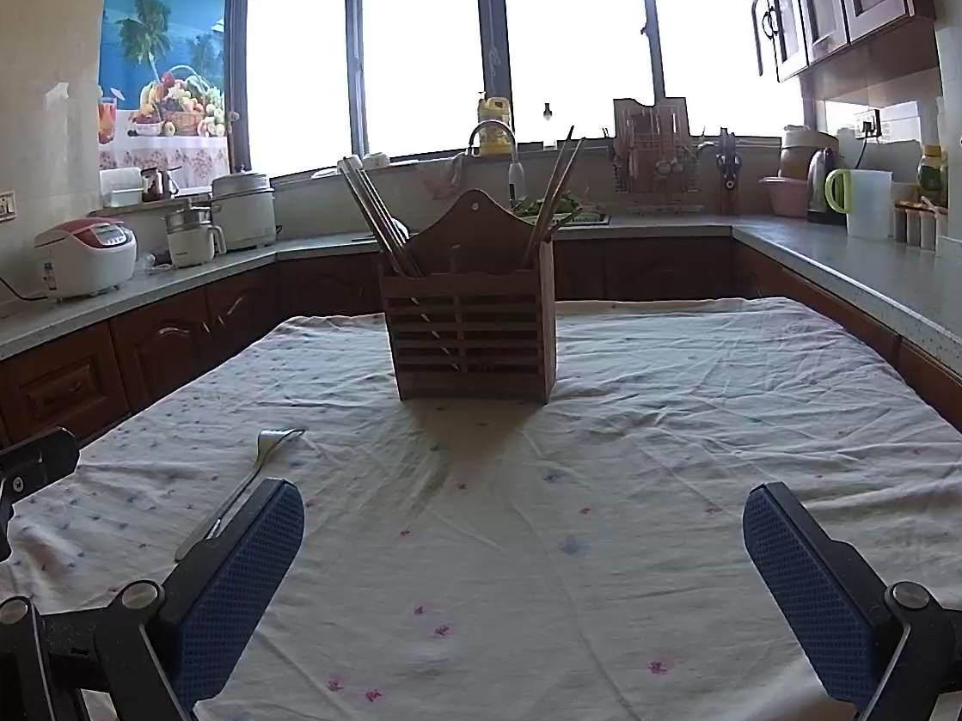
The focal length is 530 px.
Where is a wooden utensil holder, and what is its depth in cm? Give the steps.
Location: (477, 334)
Edge pixels: (388, 332), (554, 321)
Size in pixels = √((554 − 388)² + (332 − 321)²) = 166 px
Actual size ≈ 15.0 cm
Depth = focal length × actual size ÷ size in pixels = 530 × 15.0 ÷ 166 = 47.9 cm
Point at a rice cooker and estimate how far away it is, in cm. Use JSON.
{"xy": [90, 253], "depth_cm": 104.3}
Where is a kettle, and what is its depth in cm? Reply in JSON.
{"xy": [817, 214], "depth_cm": 136.4}
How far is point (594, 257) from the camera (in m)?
1.45
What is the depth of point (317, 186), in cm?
214.1
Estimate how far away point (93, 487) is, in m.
0.32
